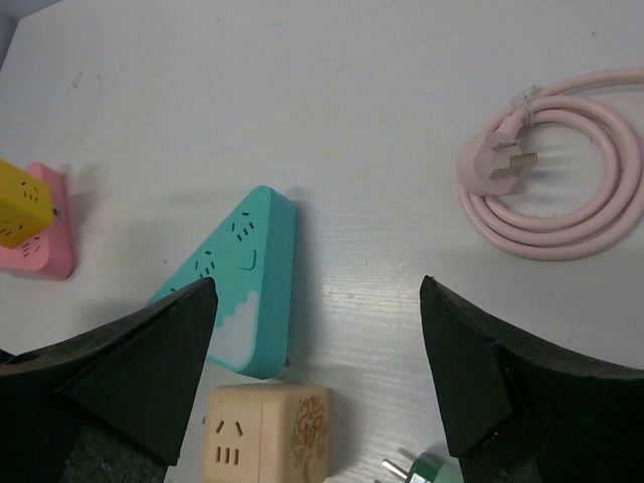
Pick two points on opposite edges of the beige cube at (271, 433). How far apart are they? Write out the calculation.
Physical span ≈ 7.3 cm
Edge pixels: (206, 433), (329, 433)
Apparent span = 329 − 206 = 123 px
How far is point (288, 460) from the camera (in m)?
0.21
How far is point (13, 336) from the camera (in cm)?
43.7
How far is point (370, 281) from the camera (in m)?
0.27
